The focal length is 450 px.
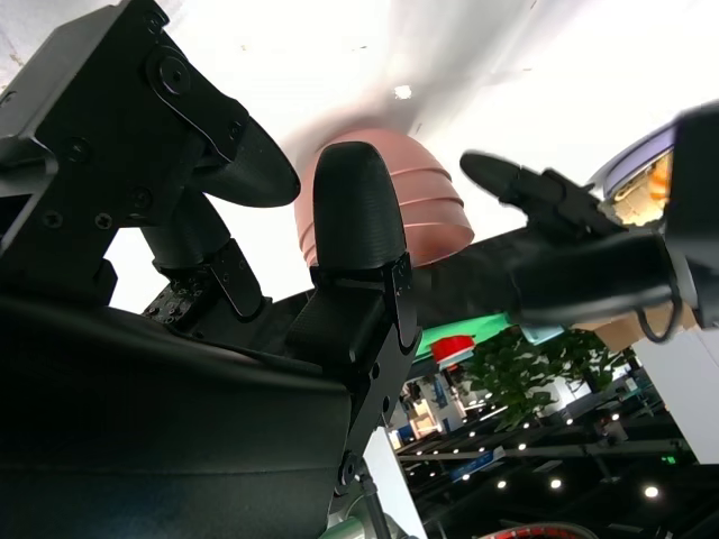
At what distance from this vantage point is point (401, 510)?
1.791 metres

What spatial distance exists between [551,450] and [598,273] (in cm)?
503.0

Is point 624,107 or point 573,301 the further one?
point 624,107

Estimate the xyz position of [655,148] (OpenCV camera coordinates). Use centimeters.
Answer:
(40.0, -16.9, 59.7)

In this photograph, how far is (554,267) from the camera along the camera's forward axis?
9.94 inches

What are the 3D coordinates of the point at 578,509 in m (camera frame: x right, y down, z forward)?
(2.055, 2.260, 4.178)

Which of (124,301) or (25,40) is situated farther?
(124,301)

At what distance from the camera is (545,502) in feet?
14.600

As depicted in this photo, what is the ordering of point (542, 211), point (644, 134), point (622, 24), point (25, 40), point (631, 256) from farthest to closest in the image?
point (644, 134)
point (622, 24)
point (542, 211)
point (631, 256)
point (25, 40)

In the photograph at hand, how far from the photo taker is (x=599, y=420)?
14.458ft

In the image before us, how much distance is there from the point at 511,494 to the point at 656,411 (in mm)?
1669

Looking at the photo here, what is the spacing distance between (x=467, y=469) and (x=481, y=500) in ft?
1.085

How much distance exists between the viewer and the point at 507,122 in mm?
413

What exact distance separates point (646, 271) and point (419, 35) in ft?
0.610

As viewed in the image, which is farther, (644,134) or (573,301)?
(644,134)

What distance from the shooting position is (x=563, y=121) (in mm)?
463

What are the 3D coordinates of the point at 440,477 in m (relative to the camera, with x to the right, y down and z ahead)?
(0.905, 2.373, 5.093)

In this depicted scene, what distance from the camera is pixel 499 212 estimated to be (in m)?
0.680

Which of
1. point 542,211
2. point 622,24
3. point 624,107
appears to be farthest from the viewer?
point 624,107

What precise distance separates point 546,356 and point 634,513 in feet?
5.225

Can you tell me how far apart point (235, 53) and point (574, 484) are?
5151 millimetres

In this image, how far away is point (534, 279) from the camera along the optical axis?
0.256m

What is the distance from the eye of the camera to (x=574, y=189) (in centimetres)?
27.6
